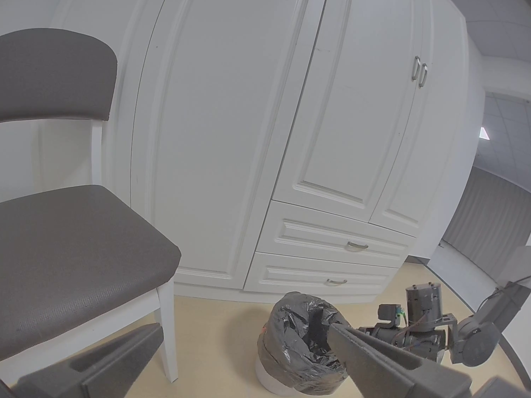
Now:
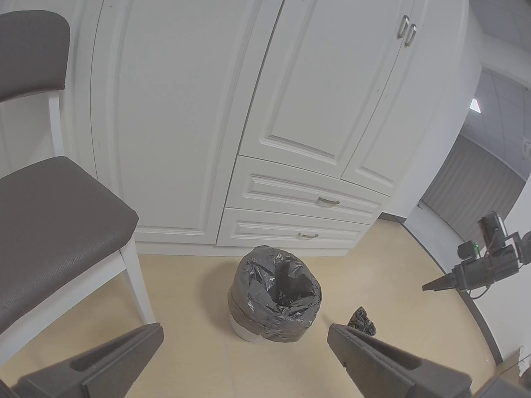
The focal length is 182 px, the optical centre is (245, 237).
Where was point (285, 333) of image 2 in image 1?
[322, 385]
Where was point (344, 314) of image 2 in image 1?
hidden
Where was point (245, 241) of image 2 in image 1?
[273, 287]
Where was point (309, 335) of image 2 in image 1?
[344, 387]
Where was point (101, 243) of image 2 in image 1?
[142, 277]
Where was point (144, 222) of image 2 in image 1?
hidden
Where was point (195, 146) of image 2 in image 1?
[231, 189]
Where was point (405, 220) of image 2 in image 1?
[428, 261]
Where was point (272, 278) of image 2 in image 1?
[306, 326]
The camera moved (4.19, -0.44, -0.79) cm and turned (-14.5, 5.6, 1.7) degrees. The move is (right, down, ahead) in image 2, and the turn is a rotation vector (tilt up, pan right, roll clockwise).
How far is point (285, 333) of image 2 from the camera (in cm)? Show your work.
Match in image 1: (322, 385)
Lens distortion: too large to triangulate
Depth: about 38.5 cm
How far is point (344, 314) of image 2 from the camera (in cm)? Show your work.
Match in image 1: hidden, so can't triangulate
Depth: about 71.5 cm
